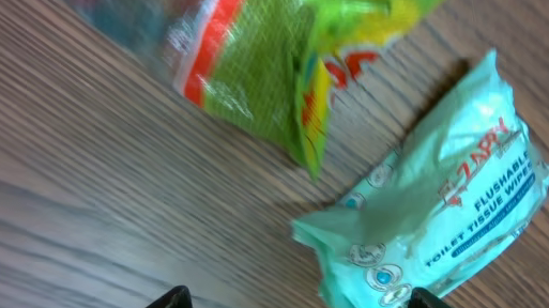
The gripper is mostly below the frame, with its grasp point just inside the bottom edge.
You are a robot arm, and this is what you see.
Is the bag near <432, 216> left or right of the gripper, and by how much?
right 5.0 centimetres
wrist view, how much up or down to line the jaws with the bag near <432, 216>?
up 0.6 centimetres
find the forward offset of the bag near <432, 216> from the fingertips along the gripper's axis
3.9 centimetres
